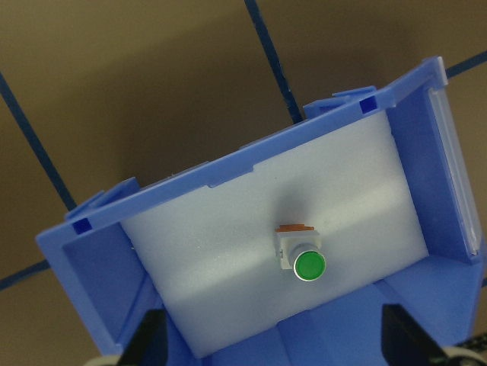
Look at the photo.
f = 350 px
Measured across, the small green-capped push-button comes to 3 cm.
